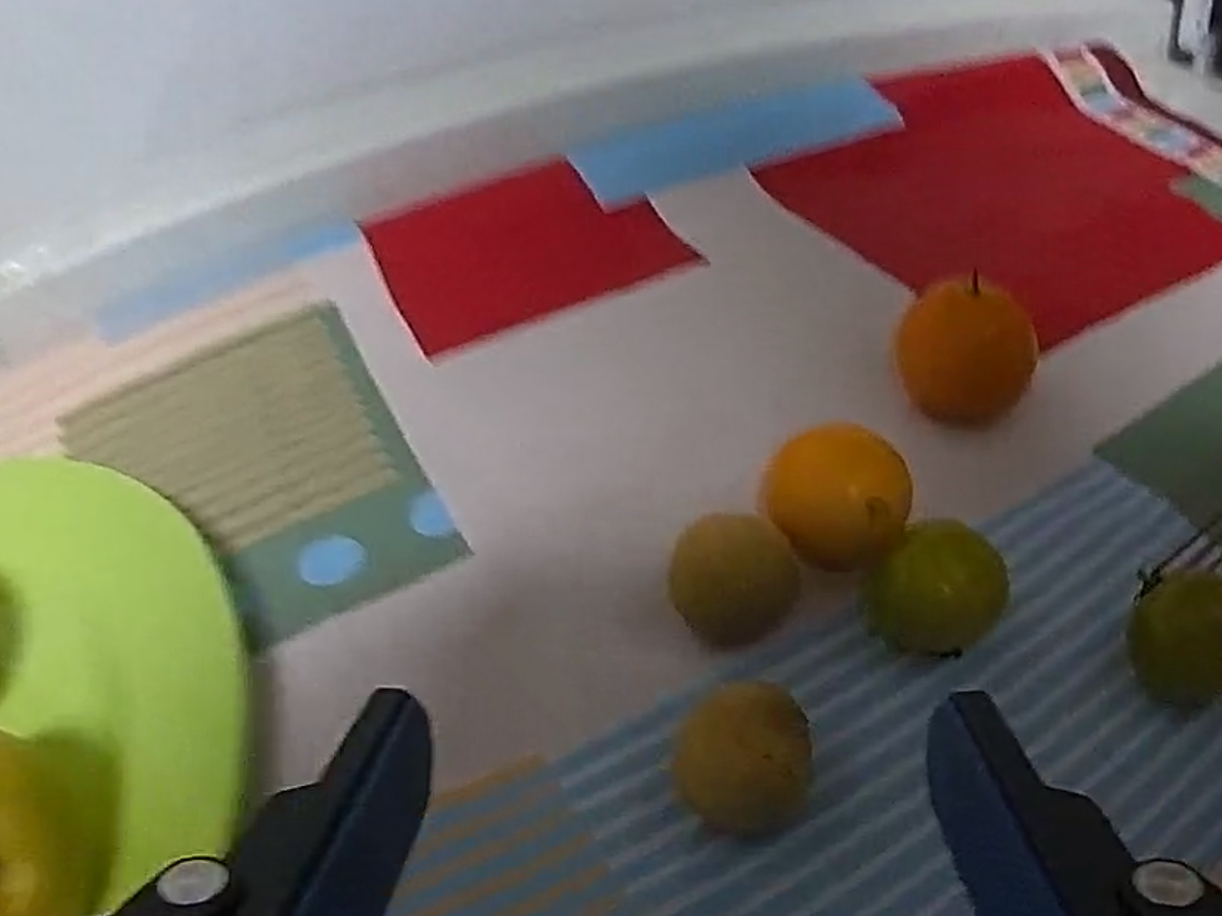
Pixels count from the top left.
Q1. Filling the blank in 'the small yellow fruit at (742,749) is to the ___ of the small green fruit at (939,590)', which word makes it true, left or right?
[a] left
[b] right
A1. [a]

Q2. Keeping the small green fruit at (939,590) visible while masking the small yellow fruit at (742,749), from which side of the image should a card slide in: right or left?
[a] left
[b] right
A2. [a]

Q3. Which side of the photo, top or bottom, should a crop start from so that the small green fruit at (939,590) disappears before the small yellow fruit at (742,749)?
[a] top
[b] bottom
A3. [a]

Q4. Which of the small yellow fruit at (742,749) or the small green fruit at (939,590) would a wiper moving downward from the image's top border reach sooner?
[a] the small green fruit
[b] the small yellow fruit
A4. [a]

